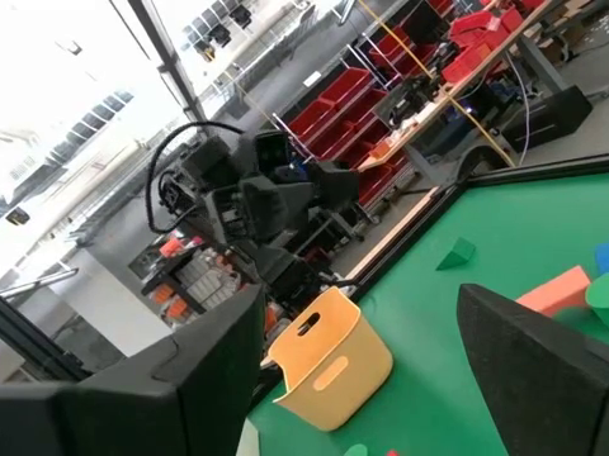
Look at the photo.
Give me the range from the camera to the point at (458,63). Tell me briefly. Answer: Its depth is about 8.1 ft.
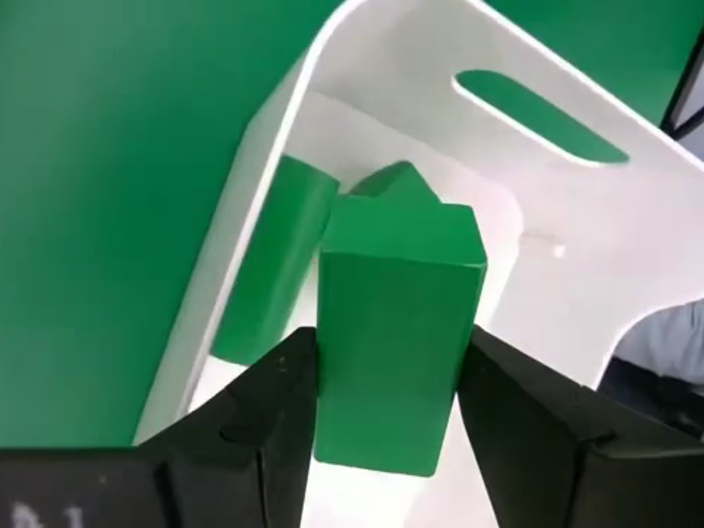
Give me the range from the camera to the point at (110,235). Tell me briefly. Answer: Its depth is about 0.5 ft.
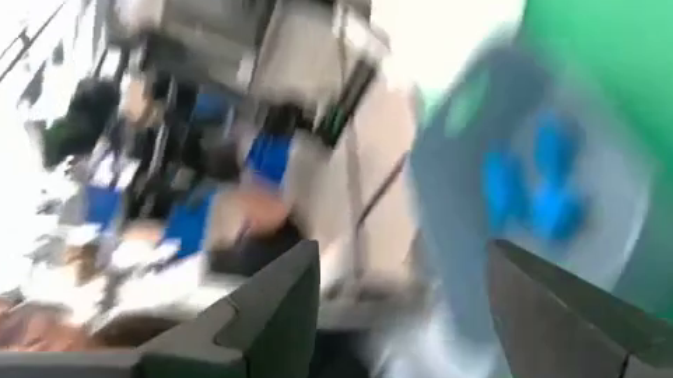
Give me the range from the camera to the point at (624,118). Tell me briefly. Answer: Its depth is about 0.9 ft.
